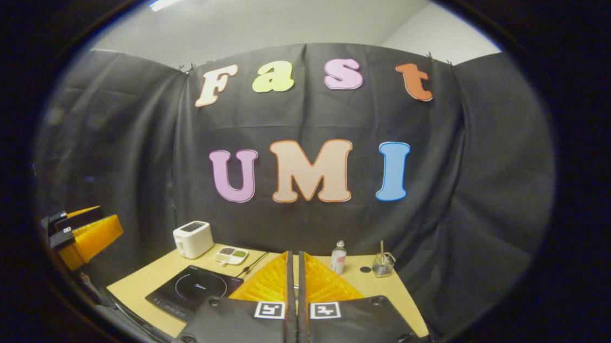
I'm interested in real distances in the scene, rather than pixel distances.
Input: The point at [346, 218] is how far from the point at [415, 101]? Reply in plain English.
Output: They're about 777 mm apart.
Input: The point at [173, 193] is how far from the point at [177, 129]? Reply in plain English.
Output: They're about 430 mm apart.
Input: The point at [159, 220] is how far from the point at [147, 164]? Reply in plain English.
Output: They're about 362 mm apart.
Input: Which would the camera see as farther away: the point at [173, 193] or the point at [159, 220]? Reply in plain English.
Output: The more distant is the point at [173, 193].
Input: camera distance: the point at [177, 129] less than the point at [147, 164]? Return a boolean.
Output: False
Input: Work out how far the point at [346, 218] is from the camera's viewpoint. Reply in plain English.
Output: It's 782 mm away.
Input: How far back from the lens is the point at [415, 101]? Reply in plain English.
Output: 714 mm.
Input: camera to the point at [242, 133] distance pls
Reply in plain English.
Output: Close to 788 mm.
